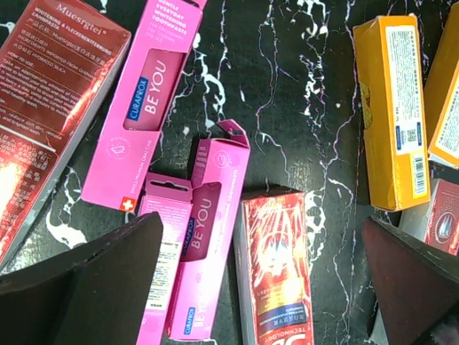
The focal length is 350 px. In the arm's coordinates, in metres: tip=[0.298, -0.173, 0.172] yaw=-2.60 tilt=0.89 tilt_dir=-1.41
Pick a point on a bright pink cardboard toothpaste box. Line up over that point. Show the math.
Bright pink cardboard toothpaste box: at (167, 196)
Spot straight below the gripper: (193, 194)
Offset right in the image: about -0.022 m
Offset up in the image: about -0.001 m
Image right, in the arm's axes = (cos(yaw), sin(yaw)) = (cos(-2.60), sin(-2.60)) = (-0.857, -0.516)
Image up, in the arm's axes = (-sin(yaw), cos(yaw)) = (0.516, -0.857)
Move = offset right * image right + offset up * image up = -0.022 * (-0.857, -0.516) + (-0.001) * (0.516, -0.857) = (0.018, 0.012) m
Target = tip + move = (0.298, -0.173) + (0.018, 0.012) = (0.316, -0.161) m
Length of the move = sqrt(0.018^2 + 0.012^2) = 0.022 m
Lined up before the move (within 0.02 m)? 0.022 >= 0.02, so no
